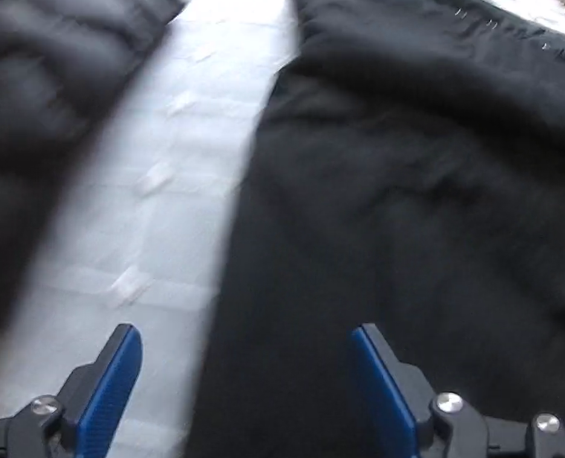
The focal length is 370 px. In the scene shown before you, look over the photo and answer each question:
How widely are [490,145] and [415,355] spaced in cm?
14.1

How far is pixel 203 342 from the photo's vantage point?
0.143m

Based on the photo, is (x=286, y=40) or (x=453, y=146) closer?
(x=453, y=146)

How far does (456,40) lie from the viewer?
250 mm

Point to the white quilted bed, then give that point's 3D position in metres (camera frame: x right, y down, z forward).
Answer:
(162,147), at (-0.066, -0.046, 0.197)

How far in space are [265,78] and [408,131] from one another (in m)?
0.104

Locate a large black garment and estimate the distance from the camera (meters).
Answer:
(470, 219), 0.171 meters

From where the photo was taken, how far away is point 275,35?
0.276m

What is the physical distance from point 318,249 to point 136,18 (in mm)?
188

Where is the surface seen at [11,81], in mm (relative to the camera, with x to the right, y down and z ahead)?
(-124, -72, 131)

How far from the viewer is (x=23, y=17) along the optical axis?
0.142m

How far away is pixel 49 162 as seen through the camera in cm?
14.5

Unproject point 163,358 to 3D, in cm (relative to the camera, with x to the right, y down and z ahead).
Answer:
(-4.7, 5.2, 13.8)

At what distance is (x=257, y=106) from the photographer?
22.3 centimetres

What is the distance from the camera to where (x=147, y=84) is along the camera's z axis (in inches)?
8.87

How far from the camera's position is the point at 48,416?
0.202ft

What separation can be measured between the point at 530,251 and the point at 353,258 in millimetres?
103

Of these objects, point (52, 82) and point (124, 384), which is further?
point (52, 82)

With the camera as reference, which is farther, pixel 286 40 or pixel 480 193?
pixel 286 40
